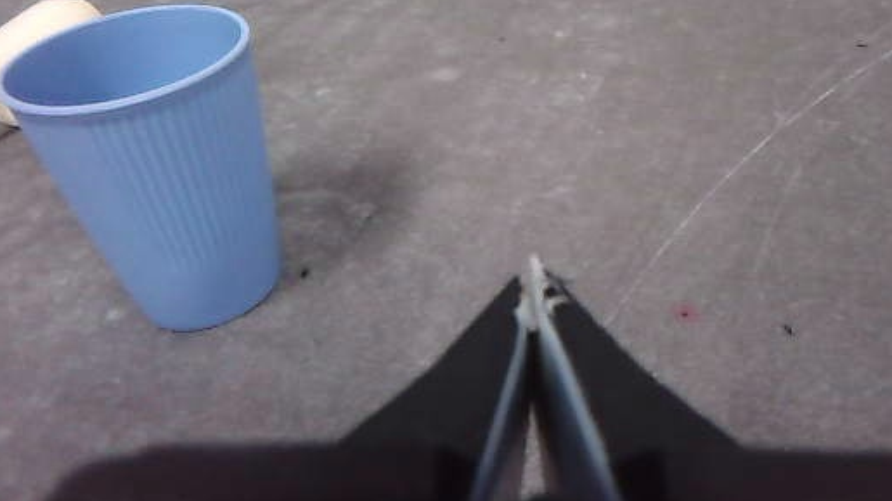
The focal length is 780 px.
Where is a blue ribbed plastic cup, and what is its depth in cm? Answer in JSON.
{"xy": [134, 103], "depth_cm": 24.3}
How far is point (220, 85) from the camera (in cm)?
26.0
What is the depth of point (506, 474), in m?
0.101
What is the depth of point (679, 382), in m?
0.271
